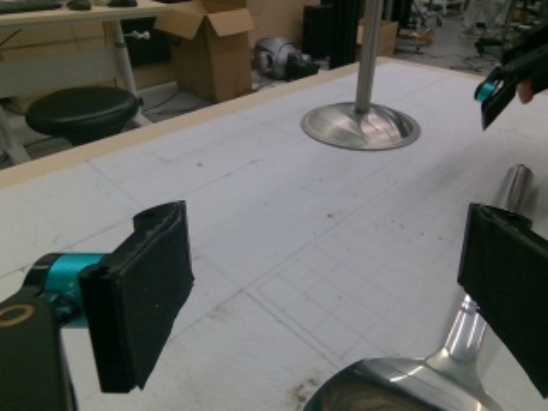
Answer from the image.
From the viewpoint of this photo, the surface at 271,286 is 24.8 cm away.
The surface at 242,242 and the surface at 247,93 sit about 225.2 cm from each other.
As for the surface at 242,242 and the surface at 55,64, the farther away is the surface at 55,64.
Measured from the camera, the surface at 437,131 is 45.4 cm away.
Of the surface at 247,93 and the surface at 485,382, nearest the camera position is the surface at 485,382.
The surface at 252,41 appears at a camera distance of 288.5 cm.
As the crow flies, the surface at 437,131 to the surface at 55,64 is 178.6 cm.
